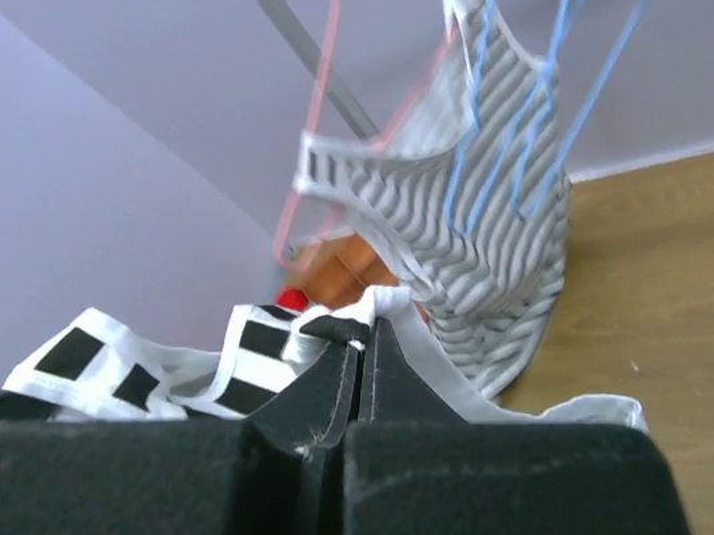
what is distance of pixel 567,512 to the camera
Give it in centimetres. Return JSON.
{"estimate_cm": 3}
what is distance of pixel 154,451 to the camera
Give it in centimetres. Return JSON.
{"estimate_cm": 3}
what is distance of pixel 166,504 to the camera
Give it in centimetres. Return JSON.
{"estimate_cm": 3}
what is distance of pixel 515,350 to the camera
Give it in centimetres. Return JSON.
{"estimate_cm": 63}
